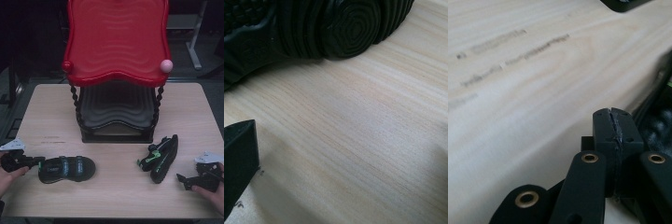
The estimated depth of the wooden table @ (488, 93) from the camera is 15.3 cm.
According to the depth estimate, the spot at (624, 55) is 17.9 cm from the camera.
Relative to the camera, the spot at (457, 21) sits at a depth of 18.0 cm.
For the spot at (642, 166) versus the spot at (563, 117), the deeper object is the spot at (563, 117).
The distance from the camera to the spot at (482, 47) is 17.1 cm.
